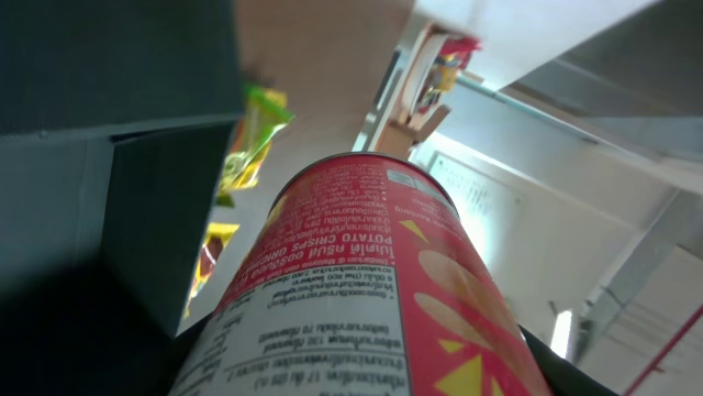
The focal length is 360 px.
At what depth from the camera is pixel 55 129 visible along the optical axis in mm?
112

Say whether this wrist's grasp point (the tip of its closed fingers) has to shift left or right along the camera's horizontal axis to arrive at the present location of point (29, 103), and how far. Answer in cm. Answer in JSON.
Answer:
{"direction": "left", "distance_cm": 9.7}

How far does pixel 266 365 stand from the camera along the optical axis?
0.05 metres

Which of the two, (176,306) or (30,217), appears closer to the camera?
(30,217)

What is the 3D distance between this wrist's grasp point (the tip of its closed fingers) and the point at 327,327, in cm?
4.3

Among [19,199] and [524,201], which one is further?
[524,201]

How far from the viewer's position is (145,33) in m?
0.14

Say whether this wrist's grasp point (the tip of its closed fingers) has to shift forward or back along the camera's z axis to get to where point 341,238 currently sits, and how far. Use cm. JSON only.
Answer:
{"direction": "back", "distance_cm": 2.2}

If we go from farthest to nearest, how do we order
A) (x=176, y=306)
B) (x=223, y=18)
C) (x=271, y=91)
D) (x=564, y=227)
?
(x=564, y=227) > (x=271, y=91) > (x=176, y=306) > (x=223, y=18)

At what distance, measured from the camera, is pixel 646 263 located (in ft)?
8.91

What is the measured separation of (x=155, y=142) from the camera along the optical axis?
21.5 cm

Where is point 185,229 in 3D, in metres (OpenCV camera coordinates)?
(-0.107, 0.019, 0.224)

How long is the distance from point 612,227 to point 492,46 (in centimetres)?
266.5

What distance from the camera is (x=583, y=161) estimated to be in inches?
114.52

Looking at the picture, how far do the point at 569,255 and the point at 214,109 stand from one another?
3.75 metres

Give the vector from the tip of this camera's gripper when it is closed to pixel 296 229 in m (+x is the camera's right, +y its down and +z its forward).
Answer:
(-0.012, -0.027, -0.016)

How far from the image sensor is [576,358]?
3.00 metres

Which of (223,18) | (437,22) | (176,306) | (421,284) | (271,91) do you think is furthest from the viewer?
(437,22)

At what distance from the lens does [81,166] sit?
210mm

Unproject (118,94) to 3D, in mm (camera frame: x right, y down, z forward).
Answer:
(-87, -39, 131)

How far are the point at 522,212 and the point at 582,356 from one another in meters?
1.28

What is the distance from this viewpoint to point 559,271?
11.015ft

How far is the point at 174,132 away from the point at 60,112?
9.6 centimetres

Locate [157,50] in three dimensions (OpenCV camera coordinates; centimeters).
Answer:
(-8.1, -6.1, 14.6)

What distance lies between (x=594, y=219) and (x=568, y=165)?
539 mm

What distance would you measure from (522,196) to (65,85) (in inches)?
138.81

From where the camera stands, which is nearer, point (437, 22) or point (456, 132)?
point (437, 22)
